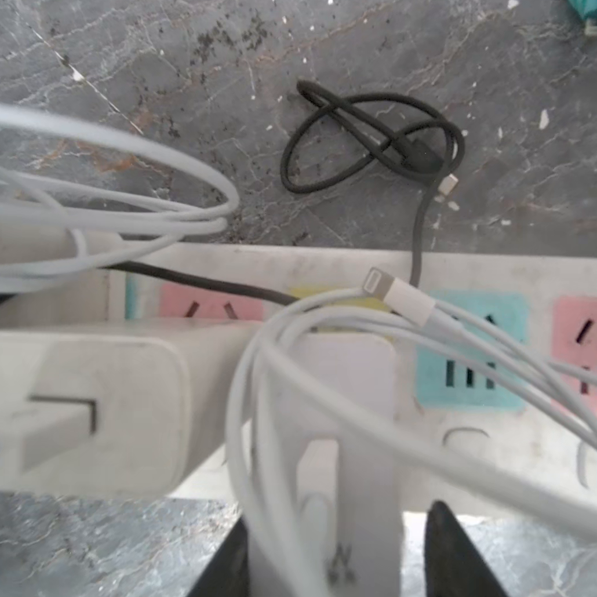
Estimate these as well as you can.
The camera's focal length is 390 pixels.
Is the white power strip located at 542,293 leftwards compared to the claw?
Options: No | Yes
=> No
What's the depth to the white power strip located at 542,293?
Options: 2.6 centimetres | 5.7 centimetres | 12.3 centimetres | 26.5 centimetres
=> 12.3 centimetres
